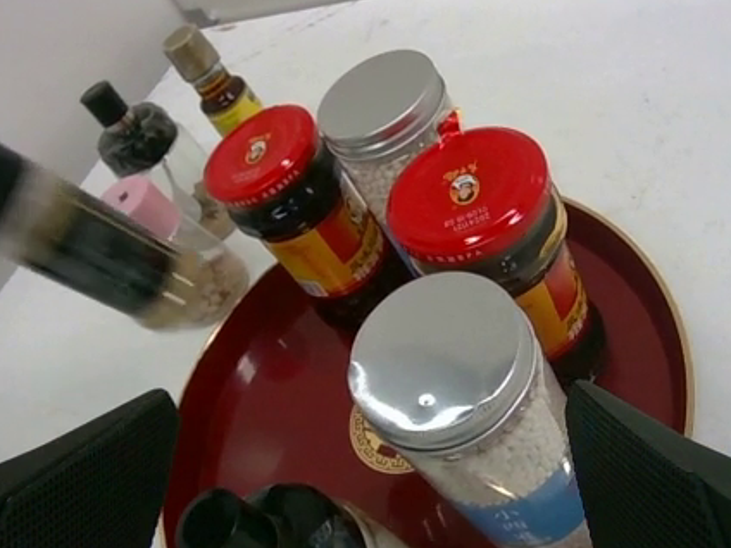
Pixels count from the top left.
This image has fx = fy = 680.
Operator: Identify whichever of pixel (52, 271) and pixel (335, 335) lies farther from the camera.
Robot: pixel (335, 335)
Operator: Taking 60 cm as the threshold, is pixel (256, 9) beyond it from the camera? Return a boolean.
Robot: true
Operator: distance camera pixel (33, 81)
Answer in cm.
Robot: 76.6
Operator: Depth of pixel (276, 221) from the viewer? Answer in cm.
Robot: 34.5
